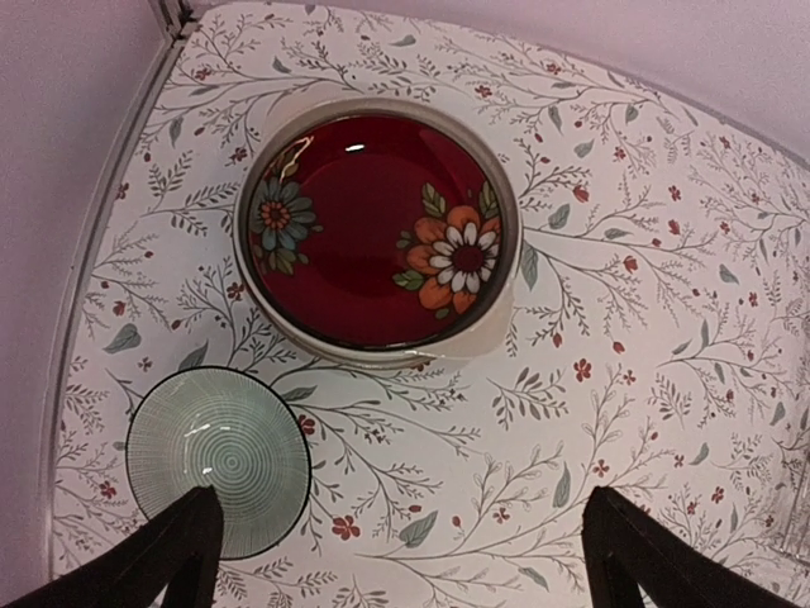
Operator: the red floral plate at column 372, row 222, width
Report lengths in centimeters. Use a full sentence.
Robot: The red floral plate at column 372, row 222 is roughly 17.8 cm across.
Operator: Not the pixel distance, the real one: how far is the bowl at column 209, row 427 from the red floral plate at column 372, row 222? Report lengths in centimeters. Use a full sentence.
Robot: The distance separating the bowl at column 209, row 427 and the red floral plate at column 372, row 222 is roughly 17.0 cm.
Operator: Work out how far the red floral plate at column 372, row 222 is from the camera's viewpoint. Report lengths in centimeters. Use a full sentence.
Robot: The red floral plate at column 372, row 222 lies at roughly 26.9 cm from the camera.
